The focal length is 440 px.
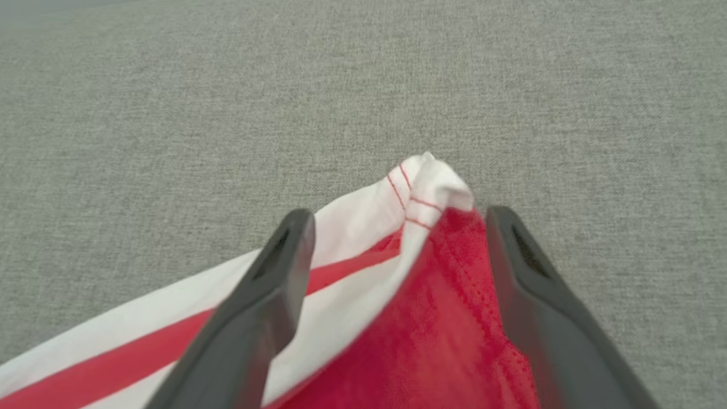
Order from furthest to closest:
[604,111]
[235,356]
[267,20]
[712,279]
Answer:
[267,20] > [604,111] > [712,279] > [235,356]

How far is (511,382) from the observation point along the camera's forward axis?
0.13 metres

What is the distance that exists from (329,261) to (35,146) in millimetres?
153

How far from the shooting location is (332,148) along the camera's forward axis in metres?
0.17

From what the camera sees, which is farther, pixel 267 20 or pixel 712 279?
pixel 267 20

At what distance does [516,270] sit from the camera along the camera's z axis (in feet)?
0.28

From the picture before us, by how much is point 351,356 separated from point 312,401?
0.058ft

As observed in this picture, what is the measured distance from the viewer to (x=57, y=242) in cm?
17.6

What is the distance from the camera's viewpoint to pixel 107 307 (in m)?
0.16

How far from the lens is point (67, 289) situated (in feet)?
0.55

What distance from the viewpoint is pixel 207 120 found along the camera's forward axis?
0.19 m

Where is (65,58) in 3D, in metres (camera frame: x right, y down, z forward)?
(-0.154, -0.075, 0.225)

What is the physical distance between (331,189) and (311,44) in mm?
77

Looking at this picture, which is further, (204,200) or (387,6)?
(387,6)

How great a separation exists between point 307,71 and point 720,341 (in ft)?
0.58

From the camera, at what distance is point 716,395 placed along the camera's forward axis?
119 millimetres

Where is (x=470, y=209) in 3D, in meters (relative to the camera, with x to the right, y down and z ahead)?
(0.036, 0.002, 0.146)

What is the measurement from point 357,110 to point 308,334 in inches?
3.53

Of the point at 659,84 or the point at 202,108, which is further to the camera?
the point at 202,108

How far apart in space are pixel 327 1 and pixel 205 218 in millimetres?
121

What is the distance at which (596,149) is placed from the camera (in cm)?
15.3

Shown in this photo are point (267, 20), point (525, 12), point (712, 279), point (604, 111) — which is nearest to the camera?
point (712, 279)

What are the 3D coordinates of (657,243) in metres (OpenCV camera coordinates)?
(0.095, 0.013, 0.137)
